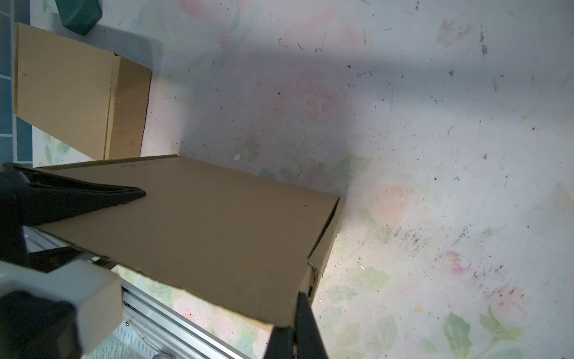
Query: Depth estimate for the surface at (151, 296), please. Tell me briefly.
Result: The surface at (151, 296) is at a depth of 409 mm.
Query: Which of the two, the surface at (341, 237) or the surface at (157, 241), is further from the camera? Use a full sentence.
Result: Between the surface at (341, 237) and the surface at (157, 241), the more distant from the lens is the surface at (341, 237).
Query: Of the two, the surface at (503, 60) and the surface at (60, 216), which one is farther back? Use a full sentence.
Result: Between the surface at (503, 60) and the surface at (60, 216), the object deeper in the scene is the surface at (503, 60).
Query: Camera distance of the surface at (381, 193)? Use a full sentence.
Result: Measured from the camera, the surface at (381, 193) is 252 mm away.
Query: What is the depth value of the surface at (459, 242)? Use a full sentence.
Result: Seen from the camera, the surface at (459, 242) lies at a depth of 232 mm.
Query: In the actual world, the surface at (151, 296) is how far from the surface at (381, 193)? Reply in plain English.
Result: Straight-line distance, the surface at (151, 296) to the surface at (381, 193): 471 mm.
